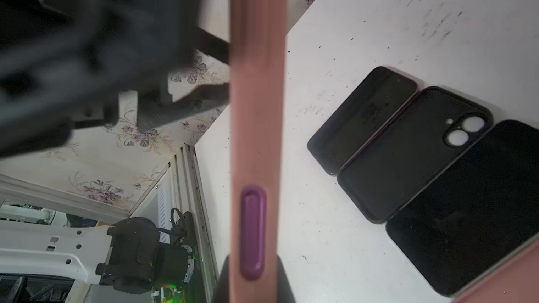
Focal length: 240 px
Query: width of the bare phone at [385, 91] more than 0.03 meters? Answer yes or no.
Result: Yes
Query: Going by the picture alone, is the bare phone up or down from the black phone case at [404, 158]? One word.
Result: Up
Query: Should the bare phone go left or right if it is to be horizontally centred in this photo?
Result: Left
